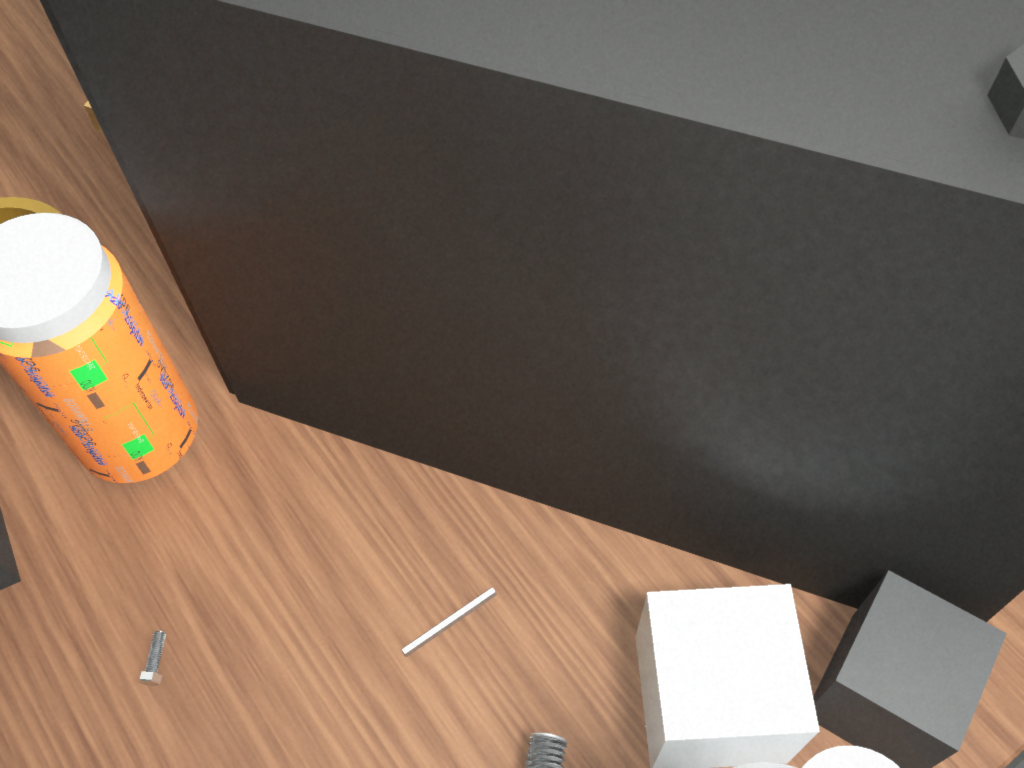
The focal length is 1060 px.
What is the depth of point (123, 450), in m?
0.505
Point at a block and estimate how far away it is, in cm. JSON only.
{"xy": [723, 677], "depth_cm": 42.3}
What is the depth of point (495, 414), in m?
0.467
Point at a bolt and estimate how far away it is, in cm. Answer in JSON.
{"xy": [153, 661], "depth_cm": 48.4}
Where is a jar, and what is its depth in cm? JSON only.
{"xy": [89, 351], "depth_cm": 44.1}
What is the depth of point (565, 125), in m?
0.302
